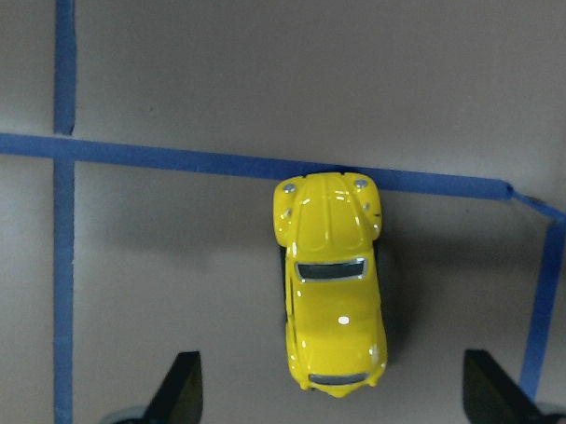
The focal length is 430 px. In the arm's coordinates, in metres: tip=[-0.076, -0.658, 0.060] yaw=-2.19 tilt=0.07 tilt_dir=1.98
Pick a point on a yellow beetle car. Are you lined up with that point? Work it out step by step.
Yellow beetle car: at (328, 212)
Going straight down, the gripper lands at: (331, 325)
Offset right in the image ≈ -0.001 m
Offset up in the image ≈ 0.048 m
Image right, in the arm's axes = (cos(yaw), sin(yaw)) = (cos(-2.19), sin(-2.19)) = (-0.580, -0.814)
Image up, in the arm's axes = (-sin(yaw), cos(yaw)) = (0.814, -0.580)
Move = offset right · image right + offset up · image up = -0.001 · (-0.580, -0.814) + 0.048 · (0.814, -0.580) = (0.040, -0.027) m
Goal = tip + move = (-0.076, -0.658) + (0.040, -0.027) = (-0.036, -0.685) m
Distance to move = √(0.040² + (-0.027)²) = 0.048 m
Lined up (within 0.02 m)? 0.048 ≥ 0.02, so no
